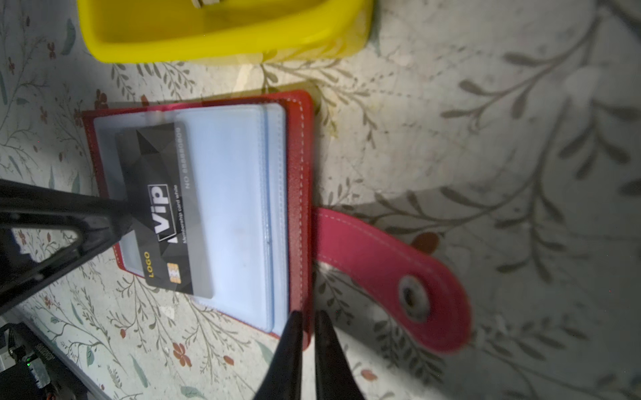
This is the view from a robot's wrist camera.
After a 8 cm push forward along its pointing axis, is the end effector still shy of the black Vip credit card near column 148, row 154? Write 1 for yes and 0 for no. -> 0
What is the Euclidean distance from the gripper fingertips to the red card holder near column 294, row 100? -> 8.5 cm
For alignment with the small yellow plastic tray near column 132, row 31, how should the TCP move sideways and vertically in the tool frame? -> left 6.0 cm / up 10.1 cm
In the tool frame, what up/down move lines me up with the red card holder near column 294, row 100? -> up 8.0 cm
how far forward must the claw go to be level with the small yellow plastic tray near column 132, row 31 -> 2.7 cm
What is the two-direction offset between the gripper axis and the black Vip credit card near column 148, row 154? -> left 8.1 cm / up 5.6 cm
